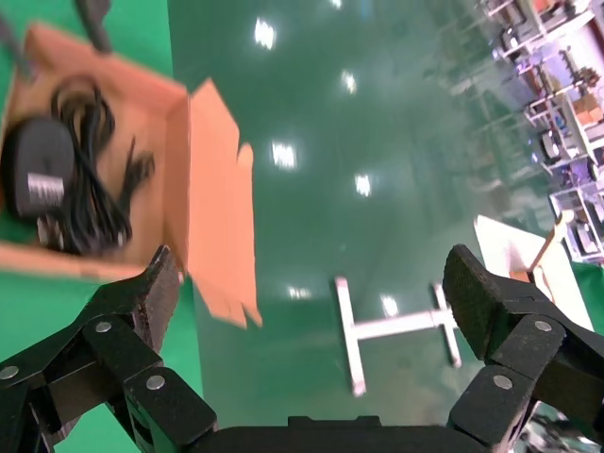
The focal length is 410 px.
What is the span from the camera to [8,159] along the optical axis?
36.1 cm

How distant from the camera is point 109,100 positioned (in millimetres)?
472

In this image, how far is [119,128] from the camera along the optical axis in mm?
470

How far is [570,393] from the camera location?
9.8cm

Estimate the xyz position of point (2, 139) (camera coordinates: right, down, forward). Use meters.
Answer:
(-0.275, -0.080, 0.362)

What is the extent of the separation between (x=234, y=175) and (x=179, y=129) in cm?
13.2

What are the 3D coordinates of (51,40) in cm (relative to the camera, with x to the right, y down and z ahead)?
(-25.6, -19.1, 40.7)

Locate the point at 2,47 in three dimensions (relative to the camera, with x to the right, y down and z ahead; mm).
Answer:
(-306, -183, 404)

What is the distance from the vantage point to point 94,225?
40.3cm

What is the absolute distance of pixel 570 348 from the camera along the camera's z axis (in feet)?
0.330

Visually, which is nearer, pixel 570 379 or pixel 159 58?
pixel 570 379

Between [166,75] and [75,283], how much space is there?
0.314m

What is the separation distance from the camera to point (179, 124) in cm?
51.1

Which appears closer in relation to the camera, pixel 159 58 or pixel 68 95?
pixel 68 95

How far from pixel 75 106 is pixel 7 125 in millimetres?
77

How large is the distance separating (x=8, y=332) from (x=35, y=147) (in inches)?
6.71

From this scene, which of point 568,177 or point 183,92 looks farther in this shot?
point 568,177

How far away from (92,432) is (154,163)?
0.967ft

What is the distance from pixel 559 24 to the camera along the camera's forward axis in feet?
14.697

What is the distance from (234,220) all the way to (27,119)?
293 mm

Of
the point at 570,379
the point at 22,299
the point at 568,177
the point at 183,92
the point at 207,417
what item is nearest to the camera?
the point at 207,417

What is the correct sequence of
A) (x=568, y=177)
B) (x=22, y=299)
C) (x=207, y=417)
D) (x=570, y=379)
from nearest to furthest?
1. (x=207, y=417)
2. (x=570, y=379)
3. (x=22, y=299)
4. (x=568, y=177)

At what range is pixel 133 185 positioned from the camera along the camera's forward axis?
1.500ft
